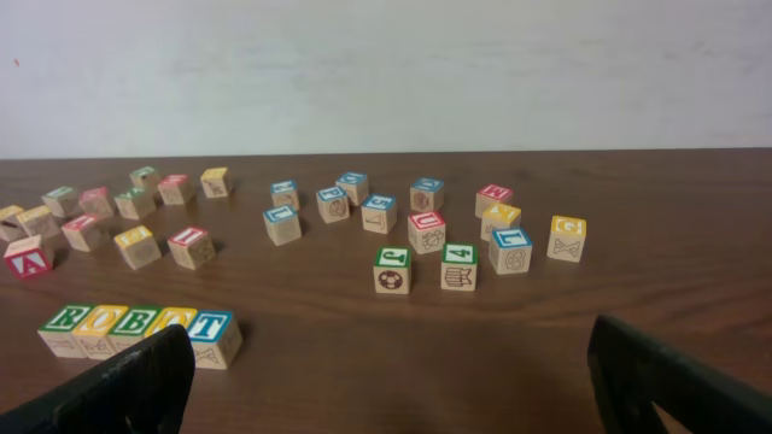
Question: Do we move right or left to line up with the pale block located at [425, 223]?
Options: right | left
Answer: right

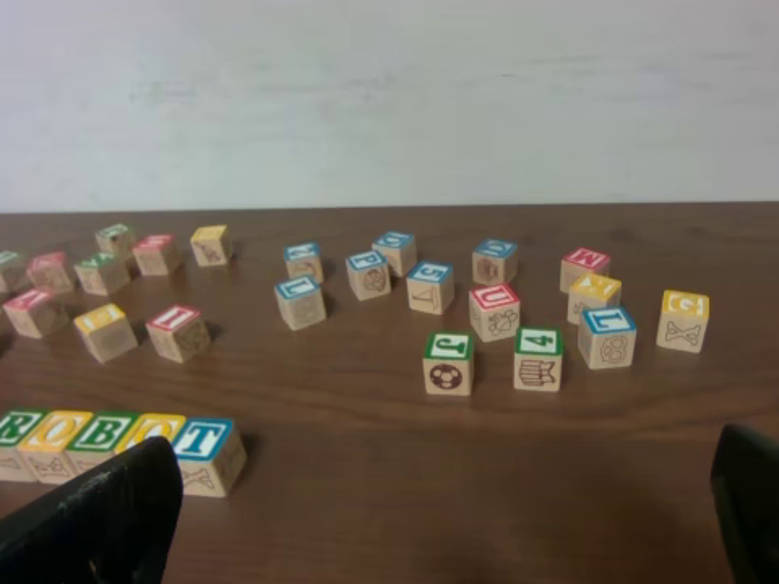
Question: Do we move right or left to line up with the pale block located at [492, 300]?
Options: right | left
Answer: right

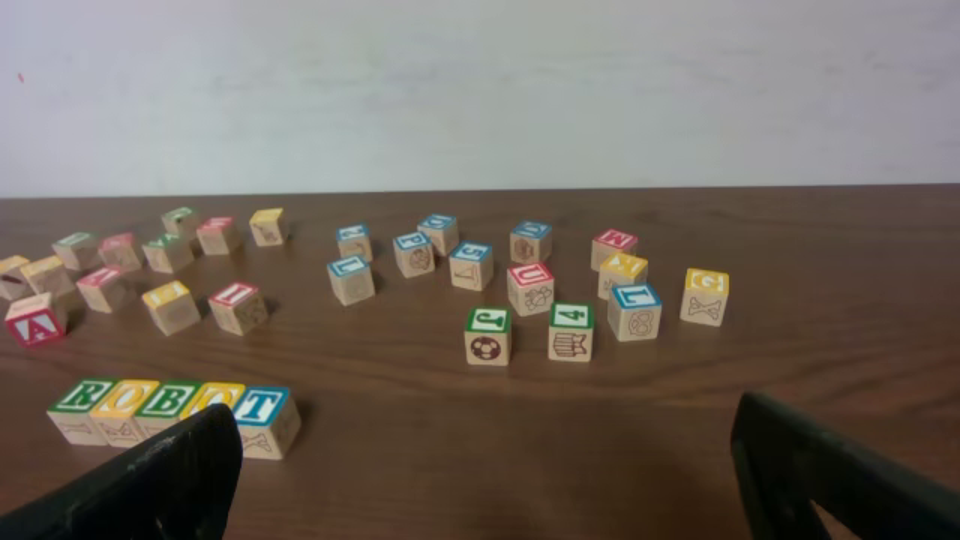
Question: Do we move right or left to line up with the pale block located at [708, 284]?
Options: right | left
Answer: right

